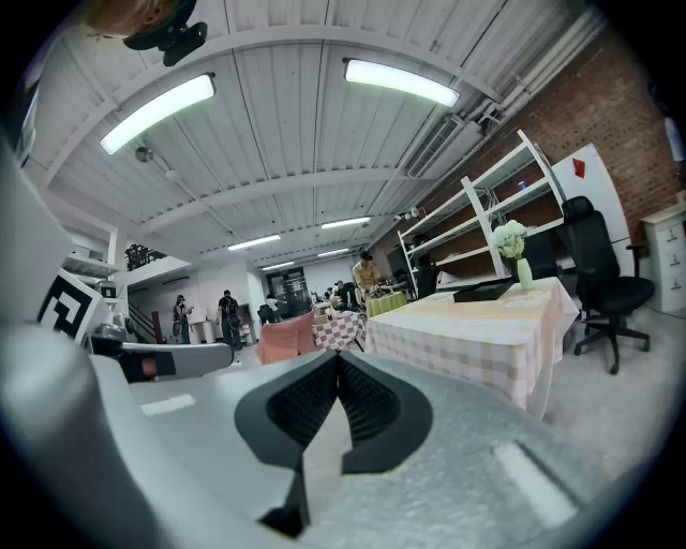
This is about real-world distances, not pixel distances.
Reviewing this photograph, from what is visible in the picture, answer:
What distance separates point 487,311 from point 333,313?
1.845 metres

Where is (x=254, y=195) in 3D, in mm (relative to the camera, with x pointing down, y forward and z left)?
(-1162, 2223, 1302)

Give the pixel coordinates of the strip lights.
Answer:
[391, 80]

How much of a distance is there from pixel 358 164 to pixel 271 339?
108.53 inches

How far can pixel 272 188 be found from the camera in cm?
220.8

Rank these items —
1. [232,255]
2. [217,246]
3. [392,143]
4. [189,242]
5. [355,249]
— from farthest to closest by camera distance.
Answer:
[355,249] > [232,255] > [217,246] > [189,242] > [392,143]

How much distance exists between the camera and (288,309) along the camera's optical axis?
513.2cm

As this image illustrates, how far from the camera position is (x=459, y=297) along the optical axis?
0.671m

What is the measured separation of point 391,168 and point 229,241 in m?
4.113

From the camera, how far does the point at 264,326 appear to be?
1.323 m

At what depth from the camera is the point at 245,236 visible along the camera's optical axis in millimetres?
3742

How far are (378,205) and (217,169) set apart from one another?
3.542 meters

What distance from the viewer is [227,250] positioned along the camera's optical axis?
4.011m

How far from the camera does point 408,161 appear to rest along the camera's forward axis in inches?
97.12

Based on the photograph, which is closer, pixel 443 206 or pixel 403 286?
pixel 443 206

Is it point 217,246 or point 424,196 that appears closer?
point 424,196

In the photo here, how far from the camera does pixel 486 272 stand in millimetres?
2229

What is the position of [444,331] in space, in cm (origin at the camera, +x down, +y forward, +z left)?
(19.0, 43.2, -32.8)
